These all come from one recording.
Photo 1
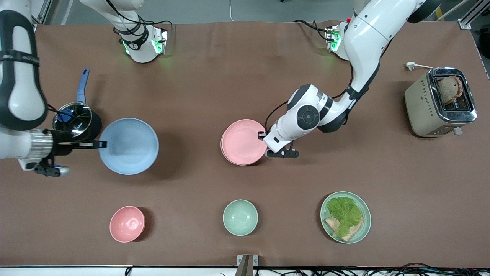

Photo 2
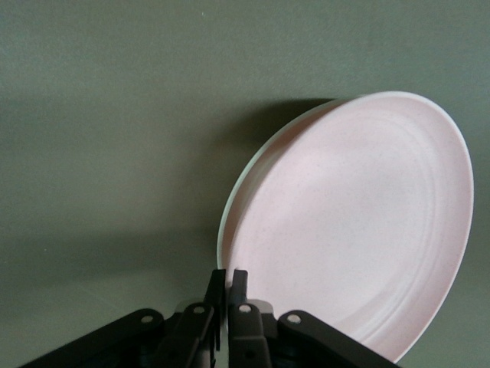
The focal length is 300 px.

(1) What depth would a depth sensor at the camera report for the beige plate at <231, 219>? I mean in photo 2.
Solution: 16.8 cm
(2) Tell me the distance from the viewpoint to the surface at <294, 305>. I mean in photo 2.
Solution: 20.3 cm
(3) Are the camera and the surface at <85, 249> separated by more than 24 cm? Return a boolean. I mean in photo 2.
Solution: false
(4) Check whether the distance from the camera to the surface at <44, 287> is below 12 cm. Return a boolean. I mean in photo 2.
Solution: false
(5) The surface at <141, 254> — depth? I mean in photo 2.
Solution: 19.9 cm
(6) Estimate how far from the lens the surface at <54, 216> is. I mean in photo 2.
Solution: 17.8 cm
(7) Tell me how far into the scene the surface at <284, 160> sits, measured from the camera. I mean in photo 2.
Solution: 16.3 cm
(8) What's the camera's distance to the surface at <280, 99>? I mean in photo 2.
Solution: 19.1 cm
